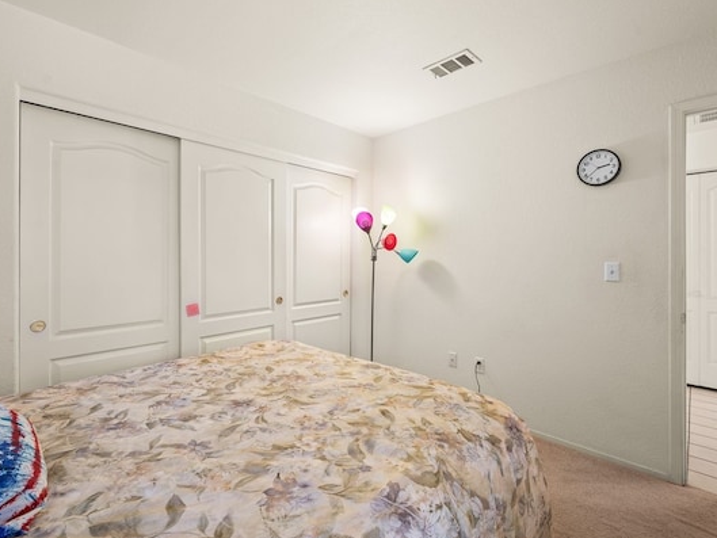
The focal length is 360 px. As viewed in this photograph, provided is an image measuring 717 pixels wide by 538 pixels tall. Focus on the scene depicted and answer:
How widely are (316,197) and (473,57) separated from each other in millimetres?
1568

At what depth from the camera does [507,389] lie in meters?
2.69

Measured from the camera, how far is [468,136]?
2.86m

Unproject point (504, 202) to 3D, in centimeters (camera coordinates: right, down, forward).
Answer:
(108, -49, 269)

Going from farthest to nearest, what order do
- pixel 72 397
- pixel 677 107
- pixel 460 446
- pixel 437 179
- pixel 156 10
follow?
pixel 437 179
pixel 677 107
pixel 156 10
pixel 72 397
pixel 460 446

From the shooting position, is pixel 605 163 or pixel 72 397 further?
pixel 605 163

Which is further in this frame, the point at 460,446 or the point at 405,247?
the point at 405,247

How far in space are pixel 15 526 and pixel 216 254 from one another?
6.11 feet

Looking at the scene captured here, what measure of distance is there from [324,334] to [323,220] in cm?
102

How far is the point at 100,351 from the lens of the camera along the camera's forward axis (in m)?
1.98

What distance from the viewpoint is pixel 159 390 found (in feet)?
4.95

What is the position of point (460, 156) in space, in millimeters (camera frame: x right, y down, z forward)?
(816, -911, 2913)

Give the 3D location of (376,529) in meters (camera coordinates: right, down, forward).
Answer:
(0.04, 0.55, 0.78)

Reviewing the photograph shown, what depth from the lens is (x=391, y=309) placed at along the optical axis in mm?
3424

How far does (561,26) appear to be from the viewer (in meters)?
1.87

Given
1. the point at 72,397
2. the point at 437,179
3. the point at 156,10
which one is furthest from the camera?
the point at 437,179

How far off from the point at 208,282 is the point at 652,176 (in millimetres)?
2787

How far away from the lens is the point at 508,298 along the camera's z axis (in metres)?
2.68

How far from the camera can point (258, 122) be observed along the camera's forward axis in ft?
8.56

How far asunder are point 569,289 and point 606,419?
2.66 ft

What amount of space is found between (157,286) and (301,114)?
5.65 ft

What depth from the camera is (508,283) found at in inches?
105

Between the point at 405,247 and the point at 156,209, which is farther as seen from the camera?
the point at 405,247
